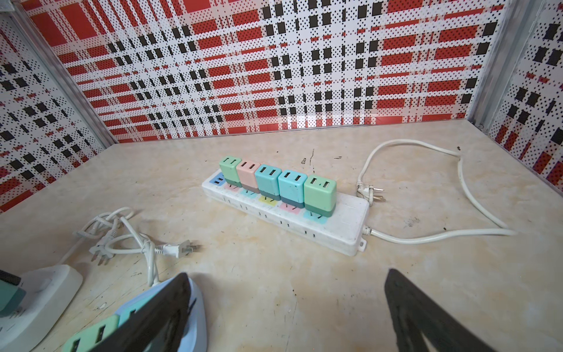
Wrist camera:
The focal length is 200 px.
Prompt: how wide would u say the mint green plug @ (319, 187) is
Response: Looks like 0.043 metres.

